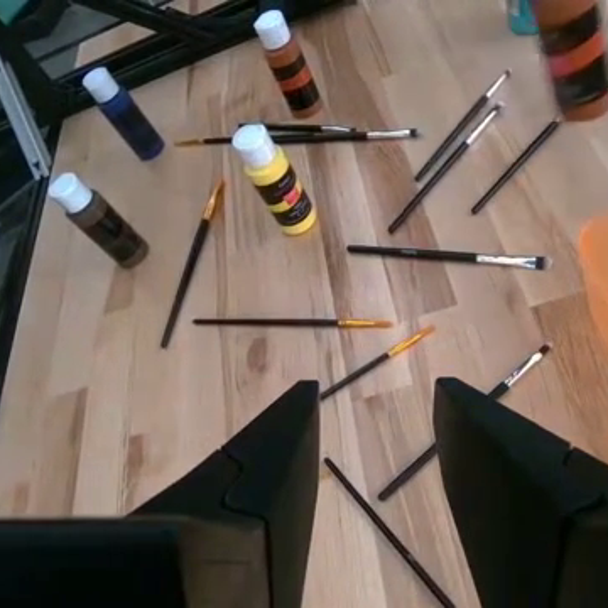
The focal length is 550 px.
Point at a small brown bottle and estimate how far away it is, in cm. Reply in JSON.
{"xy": [83, 203], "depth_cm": 44.9}
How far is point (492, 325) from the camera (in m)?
0.368
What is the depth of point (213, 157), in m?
0.563
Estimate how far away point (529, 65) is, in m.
0.486
